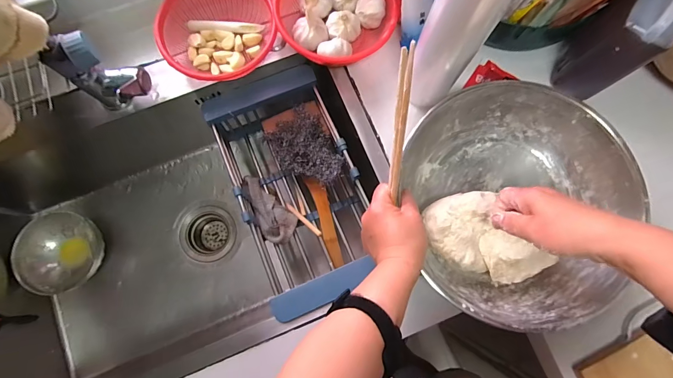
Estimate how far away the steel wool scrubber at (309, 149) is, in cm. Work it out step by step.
Endpoints: (292, 108), (335, 178)
Real size ≈ 13.5 cm
Apparent size = sqrt((335 - 292)^2 + (178 - 108)^2) = 82 px
Focal length ≈ 340 px
Distance from the camera = focal length * real size / apparent size = 340 * 13.5 / 82 = 56.0 cm
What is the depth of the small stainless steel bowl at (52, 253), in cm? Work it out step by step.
Endpoints: (10, 253), (104, 253)
Real size ≈ 16.9 cm
Apparent size = 104 - 10 = 94 px
Distance from the camera = focal length * real size / apparent size = 340 * 16.9 / 94 = 61.1 cm
